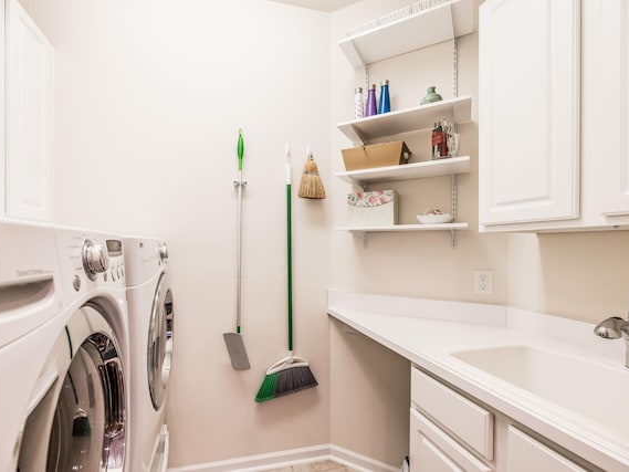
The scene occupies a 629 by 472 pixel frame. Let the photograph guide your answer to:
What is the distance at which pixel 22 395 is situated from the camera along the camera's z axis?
1.26ft

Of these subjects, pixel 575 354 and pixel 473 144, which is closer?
pixel 575 354

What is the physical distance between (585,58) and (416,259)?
3.55 ft

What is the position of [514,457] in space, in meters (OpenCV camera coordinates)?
(0.48, 0.52, 0.78)

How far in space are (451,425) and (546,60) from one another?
3.83ft

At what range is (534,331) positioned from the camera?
1.39 meters

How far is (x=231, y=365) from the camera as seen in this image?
186 cm

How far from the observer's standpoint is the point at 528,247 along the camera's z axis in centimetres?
144

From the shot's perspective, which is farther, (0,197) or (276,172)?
(276,172)

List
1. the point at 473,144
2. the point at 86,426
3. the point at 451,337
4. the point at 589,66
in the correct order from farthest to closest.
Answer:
the point at 473,144 > the point at 451,337 > the point at 589,66 > the point at 86,426

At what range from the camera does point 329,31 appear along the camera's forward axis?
2.04 meters

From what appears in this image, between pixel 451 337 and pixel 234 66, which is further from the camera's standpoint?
pixel 234 66

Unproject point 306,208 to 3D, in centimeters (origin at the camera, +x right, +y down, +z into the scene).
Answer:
(-5, -17, 199)

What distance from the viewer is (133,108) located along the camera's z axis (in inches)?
70.3

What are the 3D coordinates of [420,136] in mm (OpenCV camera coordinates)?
(569, -534, 1772)

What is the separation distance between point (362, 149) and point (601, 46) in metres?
0.96

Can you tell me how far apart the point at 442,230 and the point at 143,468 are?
155cm

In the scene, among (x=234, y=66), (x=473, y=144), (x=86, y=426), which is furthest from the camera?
(x=234, y=66)

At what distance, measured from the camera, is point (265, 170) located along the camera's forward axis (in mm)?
1938

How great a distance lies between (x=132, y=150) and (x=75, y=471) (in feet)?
5.02

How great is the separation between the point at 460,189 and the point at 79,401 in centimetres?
166

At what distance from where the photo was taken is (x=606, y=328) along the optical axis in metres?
0.93

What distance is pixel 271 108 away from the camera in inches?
77.1
